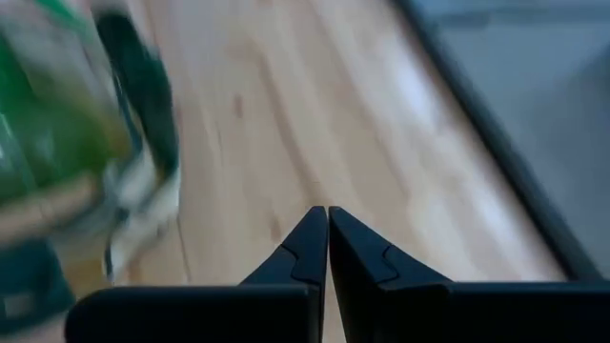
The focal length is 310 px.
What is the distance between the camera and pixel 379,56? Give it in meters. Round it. around 0.41 meters
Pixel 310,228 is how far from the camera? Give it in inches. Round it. around 3 inches
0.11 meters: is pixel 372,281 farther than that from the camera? no
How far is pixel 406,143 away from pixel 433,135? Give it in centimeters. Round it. around 4 centimeters
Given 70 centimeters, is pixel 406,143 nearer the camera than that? yes
